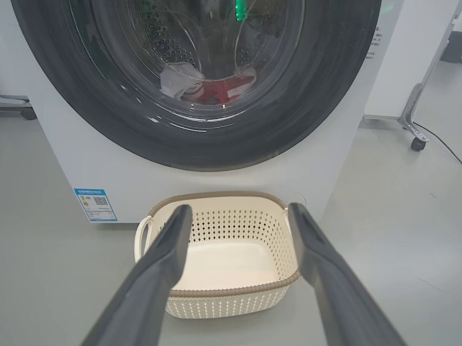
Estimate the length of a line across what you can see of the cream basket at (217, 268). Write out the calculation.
True size ≈ 21.9 cm
Opposite edges: (208, 193), (223, 317)
Apparent size = √((223 - 208)² + (317 - 193)²) = 125 px
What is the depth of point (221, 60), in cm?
42.0
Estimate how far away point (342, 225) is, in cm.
63.5
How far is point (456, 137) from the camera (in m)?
1.080
